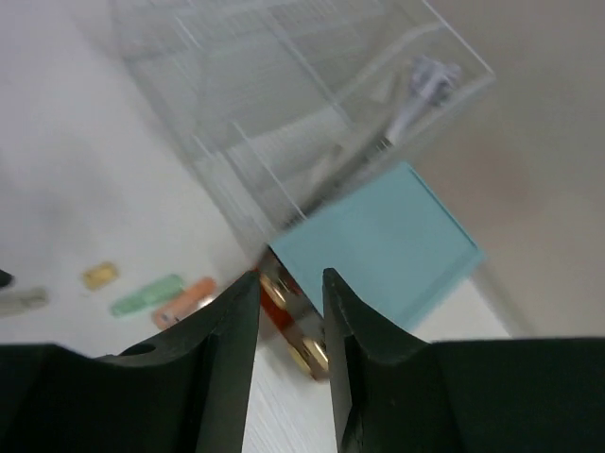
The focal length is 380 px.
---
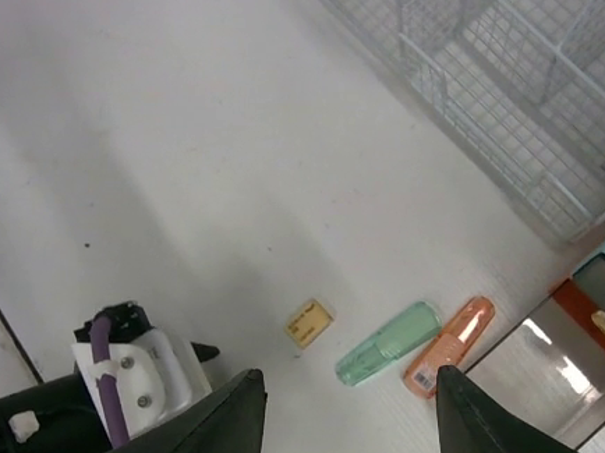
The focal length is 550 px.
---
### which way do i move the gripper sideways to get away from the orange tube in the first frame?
right

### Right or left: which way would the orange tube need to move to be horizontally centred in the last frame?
left

